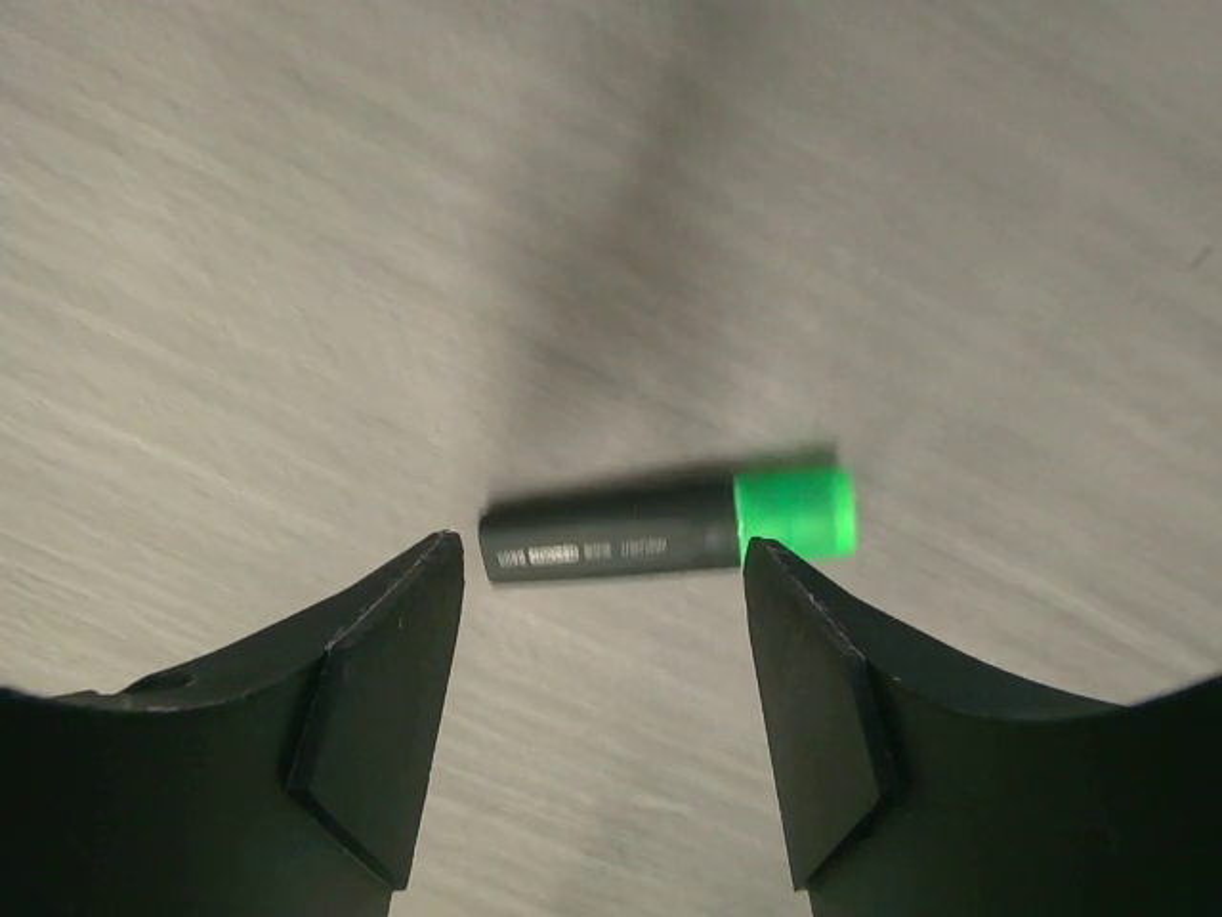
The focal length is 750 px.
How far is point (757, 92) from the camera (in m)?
0.181
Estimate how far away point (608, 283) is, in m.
0.198
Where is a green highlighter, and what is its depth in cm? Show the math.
Location: (680, 524)
Opposite edges: (479, 539), (854, 508)
Size in the image = sqrt((854 - 479)^2 + (539 - 508)^2) = 376 px
Actual size ≈ 10.5 cm
Distance from the camera = focal length * actual size / size in the image = 750 * 10.5 / 376 = 20.9 cm
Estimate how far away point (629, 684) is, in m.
0.246
